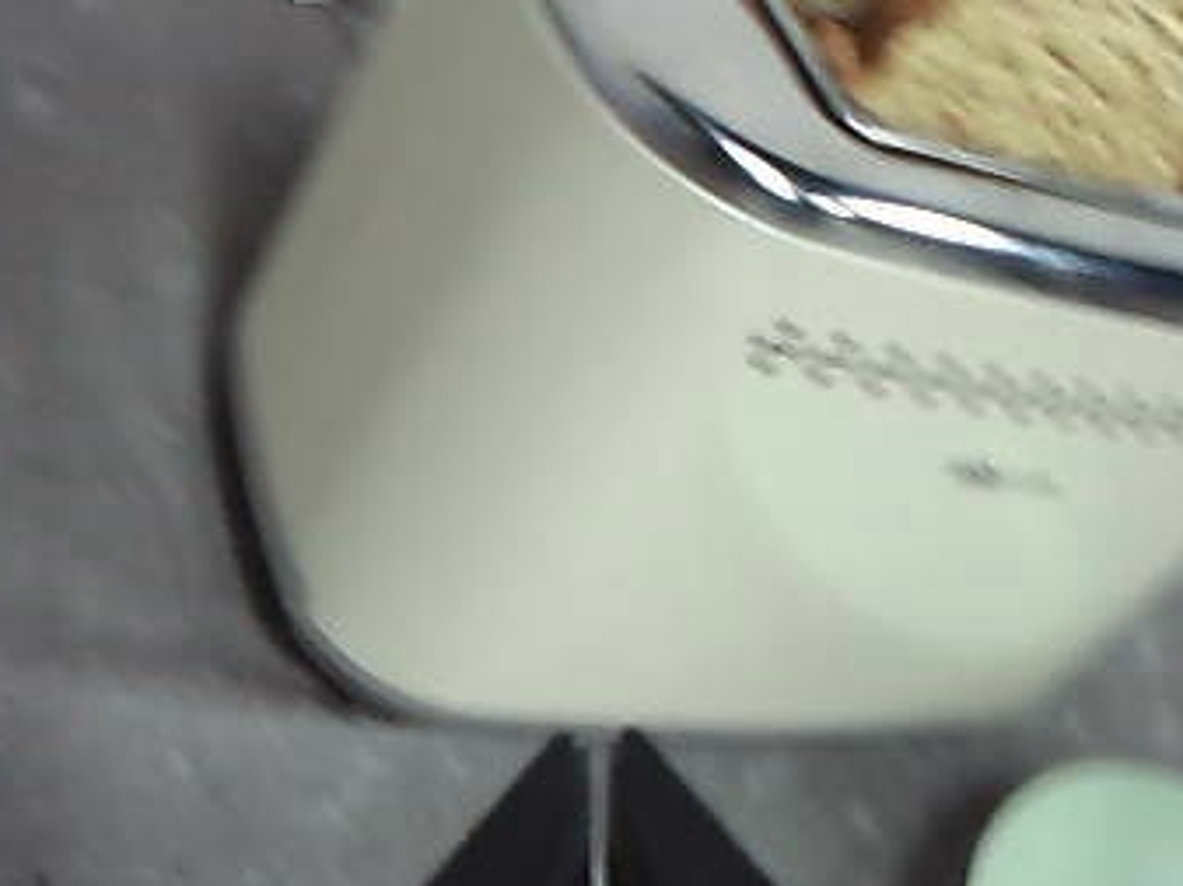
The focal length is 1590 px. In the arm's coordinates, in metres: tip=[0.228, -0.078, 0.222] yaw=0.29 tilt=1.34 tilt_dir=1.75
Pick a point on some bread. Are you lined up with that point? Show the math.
Bread: at (1055, 54)
Spot straight below the gripper: below the image
Error right in the image ≈ 0.102 m
Error up in the image ≈ 0.231 m
Image right, in the arm's axes = (cos(yaw), sin(yaw)) = (cos(0.29), sin(0.29)) = (0.958, 0.286)
Image up, in the arm's axes = (-sin(yaw), cos(yaw)) = (-0.286, 0.958)
Move = error right × image right + error up × image up = 0.102 × (0.958, 0.286) + 0.231 × (-0.286, 0.958) = (0.032, 0.250) m
Target = tip + move = (0.228, -0.078) + (0.032, 0.250) = (0.260, 0.172) m
Length of the move = √(0.032² + 0.250²) = 0.252 m
Lined up (within 0.02 m)? 0.252 ≥ 0.02, so no
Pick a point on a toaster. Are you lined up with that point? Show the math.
Toaster: at (785, 432)
Spot straight below the gripper: below the image
Error right in the image ≈ 0.071 m
Error up in the image ≈ 0.170 m
Image right, in the arm's axes = (cos(yaw), sin(yaw)) = (cos(0.29), sin(0.29)) = (0.958, 0.286)
Image up, in the arm's axes = (-sin(yaw), cos(yaw)) = (-0.286, 0.958)
Move = error right × image right + error up × image up = 0.071 × (0.958, 0.286) + 0.170 × (-0.286, 0.958) = (0.019, 0.183) m
Target = tip + move = (0.228, -0.078) + (0.019, 0.183) = (0.247, 0.105) m
Length of the move = √(0.019² + 0.183²) = 0.184 m
Lined up (within 0.02 m)? 0.184 ≥ 0.02, so no
